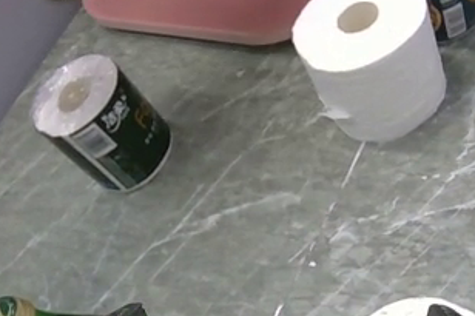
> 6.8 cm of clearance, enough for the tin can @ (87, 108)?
No.
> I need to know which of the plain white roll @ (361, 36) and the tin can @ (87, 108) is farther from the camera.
The tin can.
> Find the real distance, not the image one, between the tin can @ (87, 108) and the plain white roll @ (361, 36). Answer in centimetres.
27 cm.
